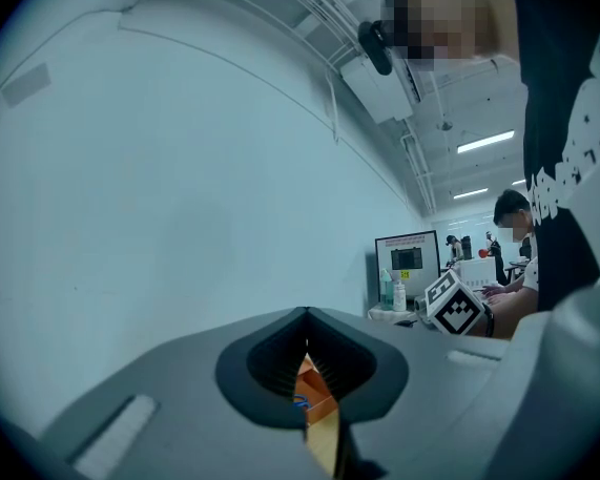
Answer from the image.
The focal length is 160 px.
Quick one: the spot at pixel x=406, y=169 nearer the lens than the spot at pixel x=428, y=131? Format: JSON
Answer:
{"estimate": false}
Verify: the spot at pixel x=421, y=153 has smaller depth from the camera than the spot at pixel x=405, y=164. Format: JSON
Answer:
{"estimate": true}
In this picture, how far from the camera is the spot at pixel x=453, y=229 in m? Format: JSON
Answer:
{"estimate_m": 4.38}
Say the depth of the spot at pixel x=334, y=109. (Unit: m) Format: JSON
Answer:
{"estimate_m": 1.15}
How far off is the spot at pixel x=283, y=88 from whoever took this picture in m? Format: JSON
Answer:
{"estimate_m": 0.81}
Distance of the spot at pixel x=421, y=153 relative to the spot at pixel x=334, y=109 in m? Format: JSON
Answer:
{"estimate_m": 2.14}
